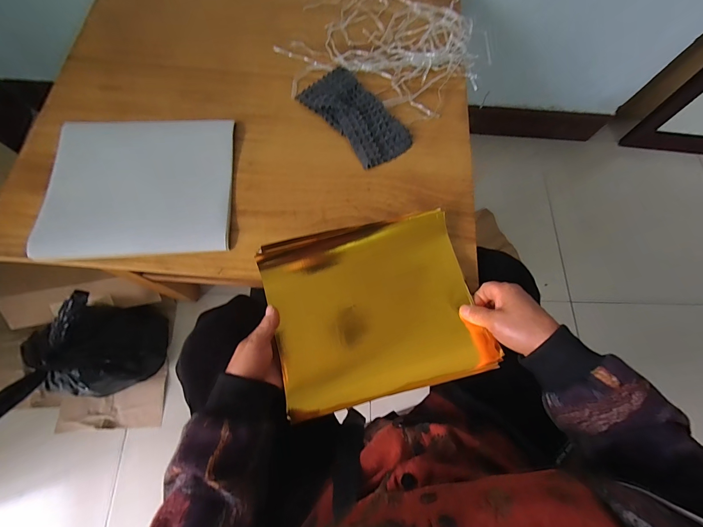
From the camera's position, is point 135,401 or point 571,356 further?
point 135,401

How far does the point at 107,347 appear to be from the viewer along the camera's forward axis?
2.220 feet

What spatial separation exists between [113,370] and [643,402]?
886 millimetres

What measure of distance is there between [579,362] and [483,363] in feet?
0.375

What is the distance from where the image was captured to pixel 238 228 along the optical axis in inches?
17.09

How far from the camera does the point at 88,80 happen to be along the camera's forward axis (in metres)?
0.495

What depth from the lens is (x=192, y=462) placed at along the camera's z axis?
279 mm

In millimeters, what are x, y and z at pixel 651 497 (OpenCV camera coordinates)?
(200, 156, 206)

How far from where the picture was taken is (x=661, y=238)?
1134 mm

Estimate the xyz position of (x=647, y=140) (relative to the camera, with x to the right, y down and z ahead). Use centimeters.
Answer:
(100.5, -41.8, 105.2)

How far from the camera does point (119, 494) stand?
703 millimetres

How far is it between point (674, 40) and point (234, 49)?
1020 millimetres

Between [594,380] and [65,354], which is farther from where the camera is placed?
[65,354]

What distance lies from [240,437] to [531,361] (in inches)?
12.30

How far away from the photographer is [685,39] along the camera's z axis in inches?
28.93

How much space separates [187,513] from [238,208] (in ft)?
1.128

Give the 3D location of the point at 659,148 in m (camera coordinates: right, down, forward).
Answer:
(1.065, -0.399, 1.071)

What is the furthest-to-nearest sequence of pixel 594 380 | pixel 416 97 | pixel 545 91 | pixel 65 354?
pixel 545 91
pixel 65 354
pixel 416 97
pixel 594 380

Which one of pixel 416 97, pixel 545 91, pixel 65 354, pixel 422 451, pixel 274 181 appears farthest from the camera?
pixel 545 91

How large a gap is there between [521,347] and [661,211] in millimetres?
1242

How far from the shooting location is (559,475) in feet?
0.755

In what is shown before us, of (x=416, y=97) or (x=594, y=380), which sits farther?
(x=416, y=97)

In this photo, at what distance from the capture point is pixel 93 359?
0.654 metres
